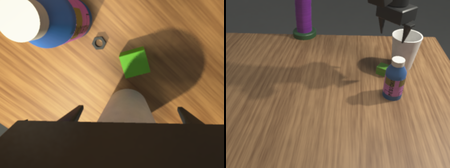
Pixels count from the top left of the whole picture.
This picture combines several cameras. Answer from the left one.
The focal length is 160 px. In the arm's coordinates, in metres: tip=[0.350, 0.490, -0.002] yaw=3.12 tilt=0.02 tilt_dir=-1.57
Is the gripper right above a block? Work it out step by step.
Block: at (134, 62)
Going straight down, the gripper lands at: (130, 70)
Offset right in the picture ≈ 0.005 m
Offset up in the picture ≈ 0.011 m
Picture right, in the arm's axes = (cos(yaw), sin(yaw)) = (cos(3.12), sin(3.12)) = (-1.000, 0.022)
Picture up, in the arm's axes = (-sin(yaw), cos(yaw)) = (-0.022, -1.000)
Move = offset right * picture right + offset up * picture up = 0.005 * (-1.000, 0.022) + 0.011 * (-0.022, -1.000) = (-0.005, -0.011) m
Goal = tip + move = (0.350, 0.490) + (-0.005, -0.011) = (0.345, 0.479) m
Length of the move = sqrt((-0.005)^2 + (-0.011)^2) = 0.012 m
Lined up (within 0.02 m)? 0.012 < 0.02, so yes
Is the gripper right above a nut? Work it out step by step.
Nut: at (95, 44)
Going straight down, the gripper lands at: (130, 70)
Offset right in the picture ≈ -0.047 m
Offset up in the picture ≈ 0.029 m
Picture right, in the arm's axes = (cos(yaw), sin(yaw)) = (cos(3.12), sin(3.12)) = (-1.000, 0.022)
Picture up, in the arm's axes = (-sin(yaw), cos(yaw)) = (-0.022, -1.000)
Move = offset right * picture right + offset up * picture up = -0.047 * (-1.000, 0.022) + 0.029 * (-0.022, -1.000) = (0.046, -0.030) m
Goal = tip + move = (0.350, 0.490) + (0.046, -0.030) = (0.396, 0.460) m
Length of the move = sqrt(0.046^2 + (-0.030)^2) = 0.055 m
Lined up (within 0.02 m)? 0.055 >= 0.02, so no
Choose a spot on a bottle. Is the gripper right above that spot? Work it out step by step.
Bottle: at (42, 18)
Going straight down, the gripper lands at: (130, 70)
Offset right in the picture ≈ -0.061 m
Offset up in the picture ≈ 0.063 m
Picture right, in the arm's axes = (cos(yaw), sin(yaw)) = (cos(3.12), sin(3.12)) = (-1.000, 0.022)
Picture up, in the arm's axes = (-sin(yaw), cos(yaw)) = (-0.022, -1.000)
Move = offset right * picture right + offset up * picture up = -0.061 * (-1.000, 0.022) + 0.063 * (-0.022, -1.000) = (0.060, -0.064) m
Goal = tip + move = (0.350, 0.490) + (0.060, -0.064) = (0.410, 0.426) m
Length of the move = sqrt(0.060^2 + (-0.064)^2) = 0.088 m
Lined up (within 0.02 m)? 0.088 >= 0.02, so no
